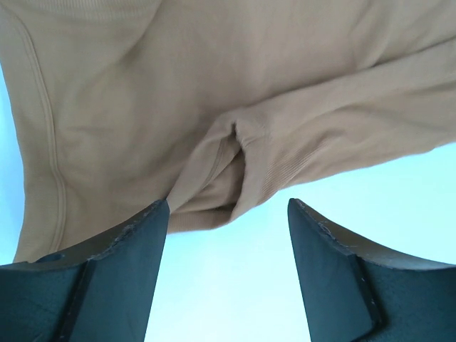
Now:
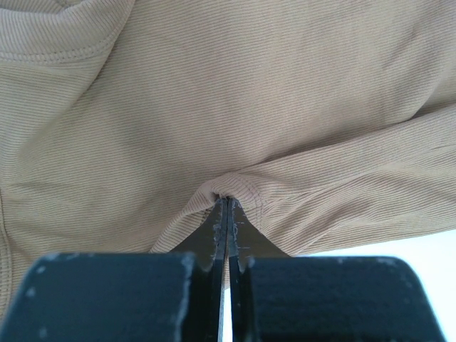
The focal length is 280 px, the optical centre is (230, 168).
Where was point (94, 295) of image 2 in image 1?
on the gripper
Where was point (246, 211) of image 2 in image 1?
moved
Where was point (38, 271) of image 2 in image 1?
on the gripper
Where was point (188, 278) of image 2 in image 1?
on the gripper
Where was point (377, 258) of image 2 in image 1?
on the gripper
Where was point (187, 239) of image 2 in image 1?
on the gripper
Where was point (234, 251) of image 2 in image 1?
on the gripper
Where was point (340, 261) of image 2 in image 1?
on the gripper
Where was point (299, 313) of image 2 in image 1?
on the gripper
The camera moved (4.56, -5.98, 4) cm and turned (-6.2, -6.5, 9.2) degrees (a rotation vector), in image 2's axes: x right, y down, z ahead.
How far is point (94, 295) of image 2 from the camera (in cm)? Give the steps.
In image 1: it moves with the camera, so can't triangulate
Depth ≈ 3.2 cm
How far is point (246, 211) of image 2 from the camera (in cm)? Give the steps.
In image 1: it moved, so can't triangulate
Depth ≈ 16.2 cm
